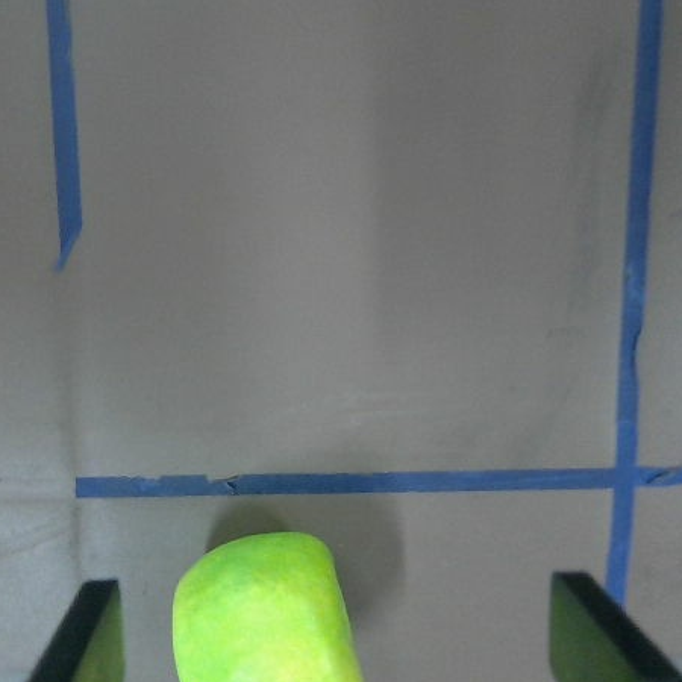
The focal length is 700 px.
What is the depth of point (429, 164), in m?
0.297
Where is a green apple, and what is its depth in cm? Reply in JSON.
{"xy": [261, 632], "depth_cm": 26.4}
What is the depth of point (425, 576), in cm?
32.8
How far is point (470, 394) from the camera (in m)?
0.314
